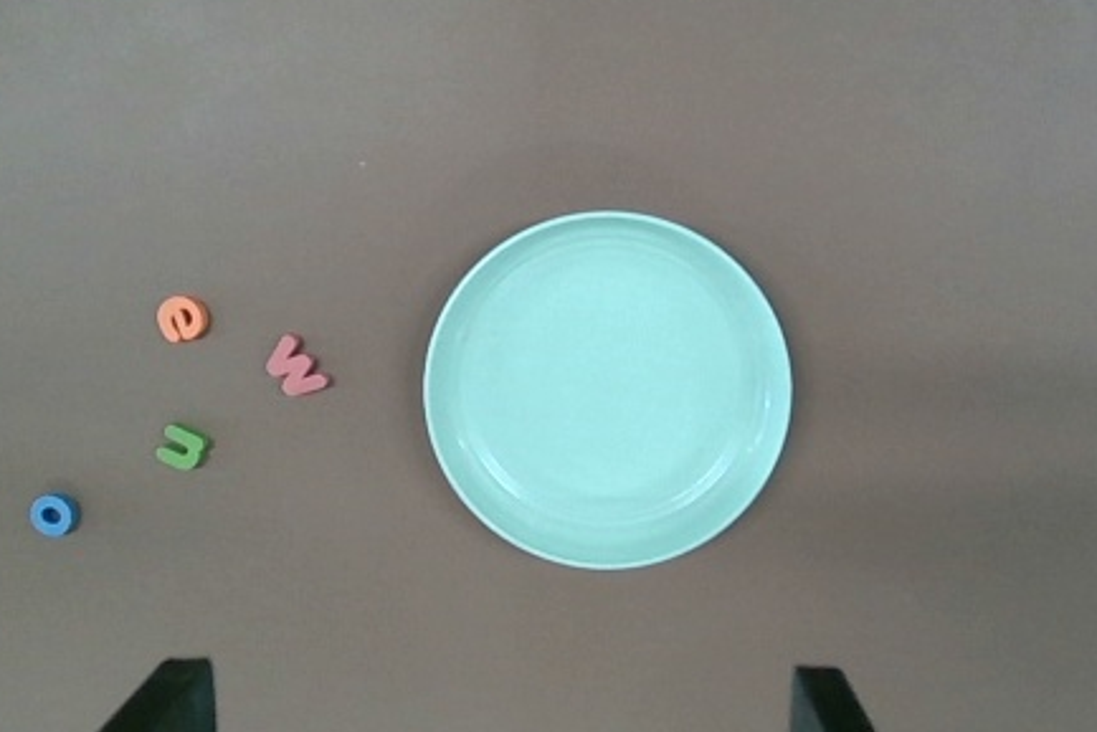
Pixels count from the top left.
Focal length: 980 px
The blue plate at (606,371) has a width of 19.7 cm.
